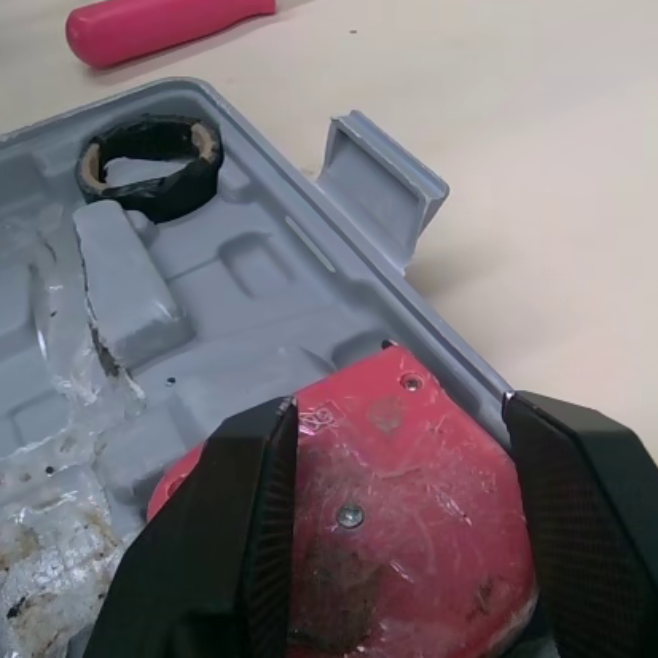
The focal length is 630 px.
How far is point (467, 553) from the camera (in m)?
0.096
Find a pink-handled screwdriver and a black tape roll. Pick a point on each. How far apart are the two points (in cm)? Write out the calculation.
Pink-handled screwdriver: pixel (155, 19), depth ≈ 25.8 cm
Black tape roll: pixel (158, 139), depth ≈ 19.8 cm
Gap across the image ≈ 7.4 cm
Depth gap = 25.8 − 19.8 = 6.0 cm
Total distance = √(gap across the image² + depth gap²) = √(7.4² + 6.0²) = 9.5 cm
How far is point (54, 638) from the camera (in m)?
0.111
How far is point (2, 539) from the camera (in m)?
0.124
